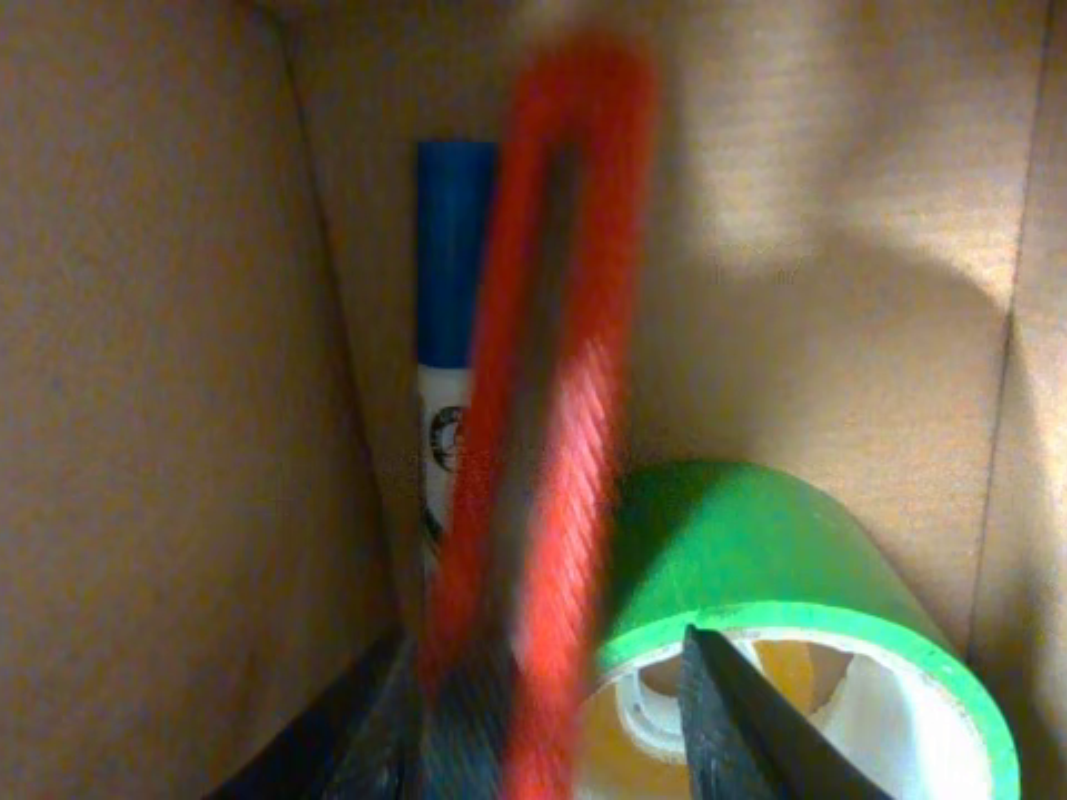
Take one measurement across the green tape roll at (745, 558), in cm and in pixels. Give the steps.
Physical size ≈ 5.9 cm
Edge pixels: (615, 549), (982, 688)
Size in the image = √((982 − 615)² + (688 − 549)²) = 392 px
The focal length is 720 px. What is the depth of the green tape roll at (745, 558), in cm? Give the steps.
Distance = focal length × physical size / size in the image = 720 × 5.9 / 392 = 10.8 cm
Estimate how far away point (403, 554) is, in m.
0.155
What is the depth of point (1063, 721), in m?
0.138
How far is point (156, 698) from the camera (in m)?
0.074
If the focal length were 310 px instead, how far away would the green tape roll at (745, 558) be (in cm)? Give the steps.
Distance = focal length × physical size / size in the image = 310 × 5.9 / 392 = 4.7 cm
